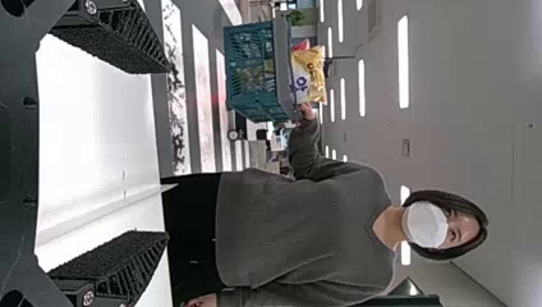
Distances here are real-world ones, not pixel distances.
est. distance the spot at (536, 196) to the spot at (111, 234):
2.5 m
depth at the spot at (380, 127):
5.2 m
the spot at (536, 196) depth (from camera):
1.9 m
